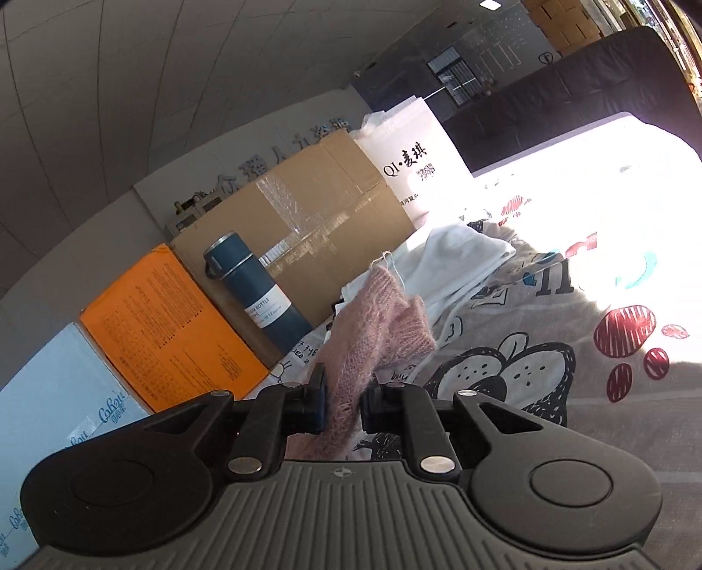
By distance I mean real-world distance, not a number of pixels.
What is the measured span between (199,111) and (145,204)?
1370 mm

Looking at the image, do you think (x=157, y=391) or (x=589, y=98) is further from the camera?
(x=589, y=98)

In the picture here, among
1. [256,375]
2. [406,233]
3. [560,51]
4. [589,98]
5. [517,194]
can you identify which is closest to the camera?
[517,194]

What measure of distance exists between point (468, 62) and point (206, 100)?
467.3cm

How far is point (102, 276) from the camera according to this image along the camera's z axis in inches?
127.21

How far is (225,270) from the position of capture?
17.97 inches

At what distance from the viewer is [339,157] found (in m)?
0.611

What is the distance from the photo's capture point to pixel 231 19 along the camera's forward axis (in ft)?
6.153

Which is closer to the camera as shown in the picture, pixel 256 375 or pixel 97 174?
pixel 256 375

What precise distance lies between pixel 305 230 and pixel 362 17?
412.6 cm

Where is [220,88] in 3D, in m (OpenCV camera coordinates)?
(-1.320, -2.246, 2.935)

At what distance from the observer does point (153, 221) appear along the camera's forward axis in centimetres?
364.2

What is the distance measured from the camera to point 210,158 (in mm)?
4055

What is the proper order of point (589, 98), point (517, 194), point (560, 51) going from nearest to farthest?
1. point (517, 194)
2. point (589, 98)
3. point (560, 51)

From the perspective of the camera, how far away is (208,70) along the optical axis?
2430 millimetres

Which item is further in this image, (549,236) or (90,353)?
(90,353)

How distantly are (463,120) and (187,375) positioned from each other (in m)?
1.809

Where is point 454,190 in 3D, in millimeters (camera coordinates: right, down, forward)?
(273, -243, 730)

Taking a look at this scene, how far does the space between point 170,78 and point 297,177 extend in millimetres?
2682

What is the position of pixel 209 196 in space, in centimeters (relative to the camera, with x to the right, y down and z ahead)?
(-163.3, -119.0, 372.7)

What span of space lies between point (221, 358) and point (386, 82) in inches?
250.85

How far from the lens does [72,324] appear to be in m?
0.358

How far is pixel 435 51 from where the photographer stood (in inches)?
180.60
